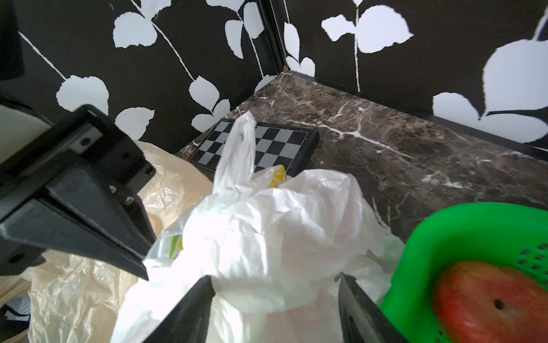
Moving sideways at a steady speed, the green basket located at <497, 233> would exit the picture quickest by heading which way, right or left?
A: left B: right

B

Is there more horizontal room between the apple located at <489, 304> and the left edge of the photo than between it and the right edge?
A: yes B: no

A

